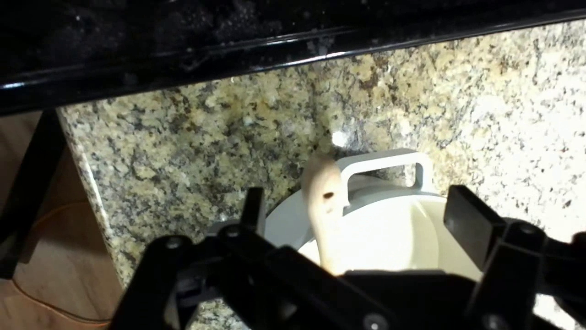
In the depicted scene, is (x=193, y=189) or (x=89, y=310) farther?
(x=89, y=310)

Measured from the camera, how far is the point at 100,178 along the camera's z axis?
11.22 inches

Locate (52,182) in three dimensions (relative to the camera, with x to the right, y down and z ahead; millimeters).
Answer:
(-754, 53, 1045)

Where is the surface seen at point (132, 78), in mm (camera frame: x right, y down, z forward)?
(-106, -57, 219)

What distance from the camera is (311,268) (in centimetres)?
8.9

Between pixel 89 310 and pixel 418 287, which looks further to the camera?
pixel 89 310

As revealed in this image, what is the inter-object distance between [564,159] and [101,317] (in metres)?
1.414

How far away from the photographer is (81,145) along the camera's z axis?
27.5 centimetres

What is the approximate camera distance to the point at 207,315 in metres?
0.349

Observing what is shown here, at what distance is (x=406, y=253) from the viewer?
0.391 metres

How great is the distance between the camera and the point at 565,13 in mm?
307

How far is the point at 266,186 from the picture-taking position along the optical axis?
332 millimetres

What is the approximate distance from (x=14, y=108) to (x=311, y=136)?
22.6 centimetres

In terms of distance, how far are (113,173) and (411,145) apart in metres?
0.296

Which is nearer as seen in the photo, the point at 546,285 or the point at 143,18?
the point at 546,285

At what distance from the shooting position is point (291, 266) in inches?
3.52

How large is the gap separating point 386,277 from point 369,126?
26.8cm

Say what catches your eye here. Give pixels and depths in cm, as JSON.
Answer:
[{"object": "granite counter", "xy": [206, 138], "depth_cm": 30.2}]
